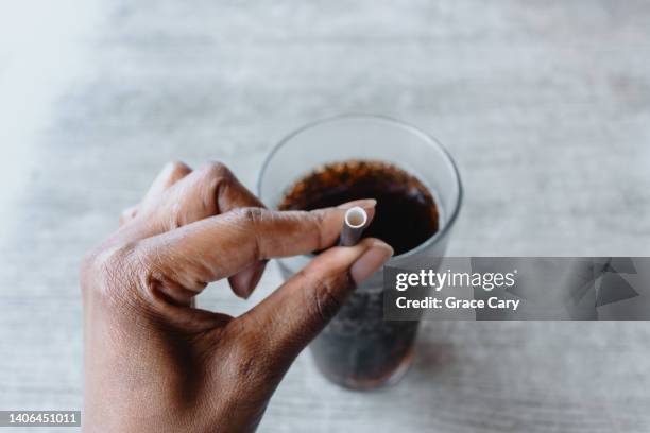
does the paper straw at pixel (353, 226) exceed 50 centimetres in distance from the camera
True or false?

False.

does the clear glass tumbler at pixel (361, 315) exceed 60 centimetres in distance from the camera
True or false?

False.

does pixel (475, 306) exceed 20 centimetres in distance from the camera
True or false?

True.

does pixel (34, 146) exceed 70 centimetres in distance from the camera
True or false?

False.

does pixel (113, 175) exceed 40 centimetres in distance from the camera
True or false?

True.

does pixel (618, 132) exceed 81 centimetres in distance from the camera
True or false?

False.

